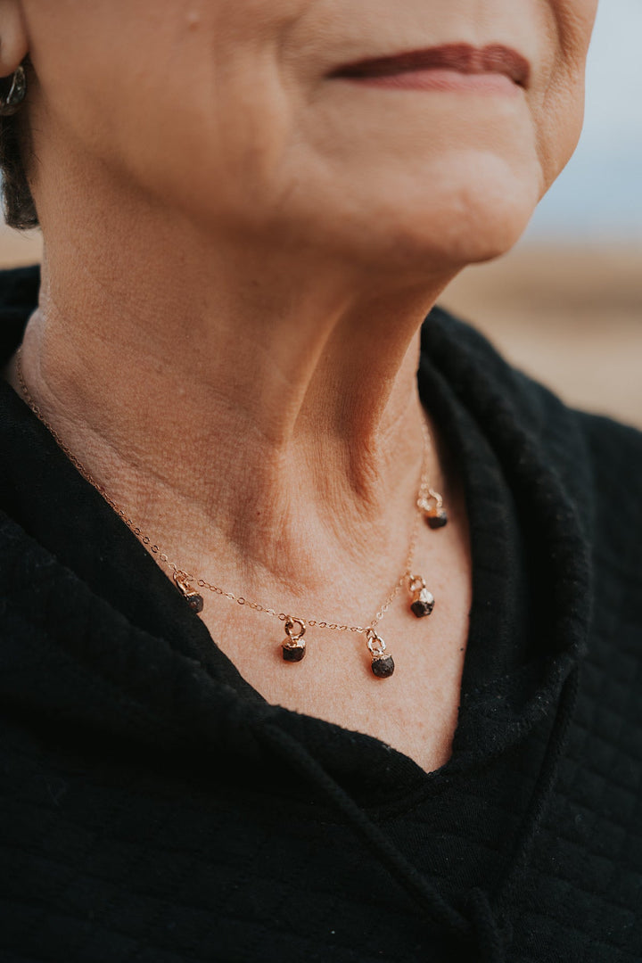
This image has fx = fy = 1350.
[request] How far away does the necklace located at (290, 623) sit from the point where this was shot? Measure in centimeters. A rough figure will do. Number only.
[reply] 36
